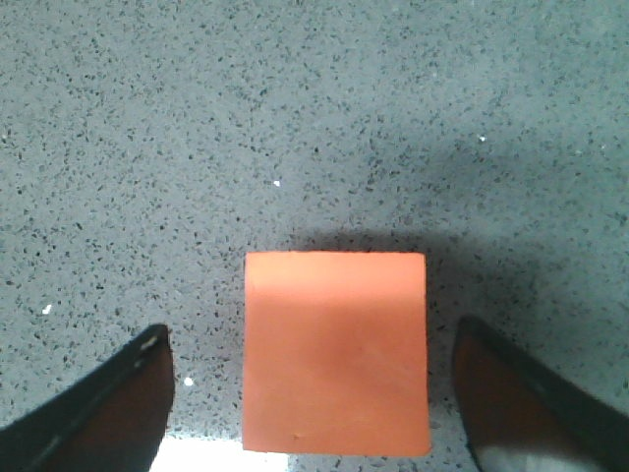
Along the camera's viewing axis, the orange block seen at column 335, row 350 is 15 cm out.
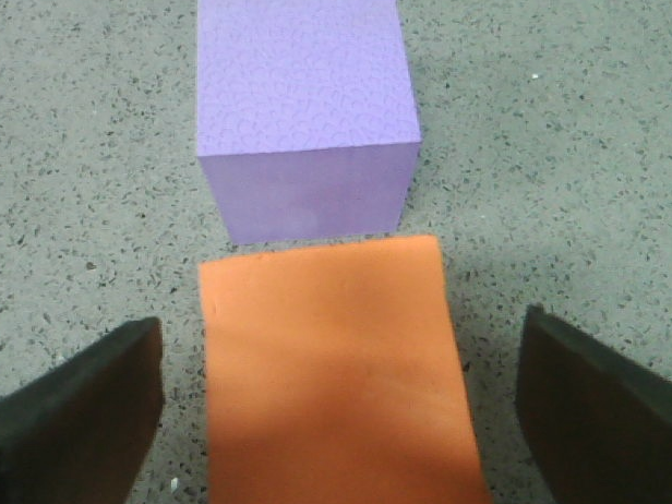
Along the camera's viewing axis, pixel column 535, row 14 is 24 cm out.
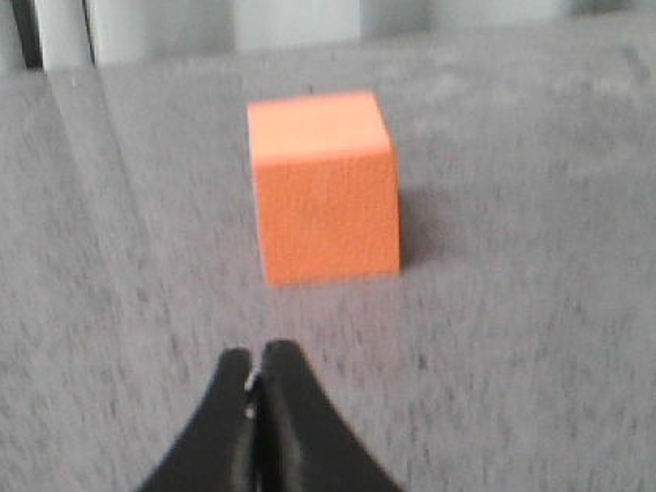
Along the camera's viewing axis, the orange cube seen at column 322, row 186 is 32 cm out.
